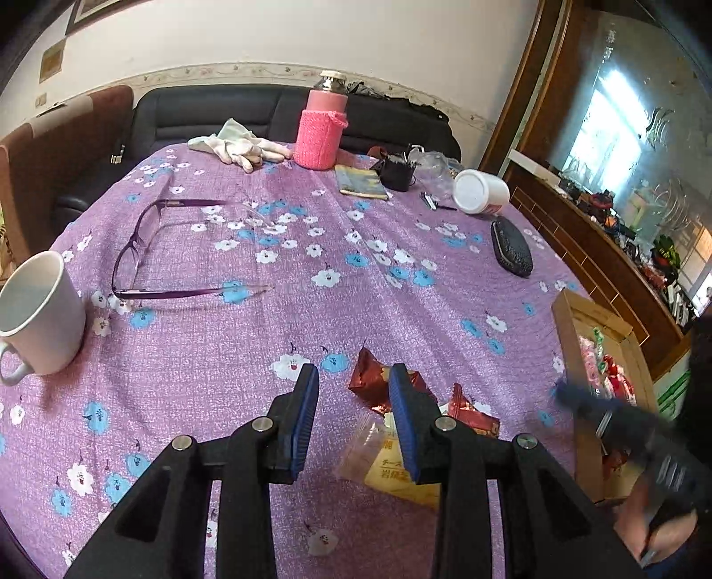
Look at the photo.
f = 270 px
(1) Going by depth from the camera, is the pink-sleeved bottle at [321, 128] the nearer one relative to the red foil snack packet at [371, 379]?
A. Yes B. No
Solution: B.
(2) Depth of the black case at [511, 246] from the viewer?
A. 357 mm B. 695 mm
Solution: A.
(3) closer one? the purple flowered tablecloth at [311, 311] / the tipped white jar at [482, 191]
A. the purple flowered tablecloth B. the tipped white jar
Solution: A.
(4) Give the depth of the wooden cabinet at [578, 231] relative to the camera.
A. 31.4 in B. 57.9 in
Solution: A.
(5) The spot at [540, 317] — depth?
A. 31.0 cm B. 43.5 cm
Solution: A.
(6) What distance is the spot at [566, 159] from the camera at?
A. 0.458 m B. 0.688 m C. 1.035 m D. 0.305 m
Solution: C.
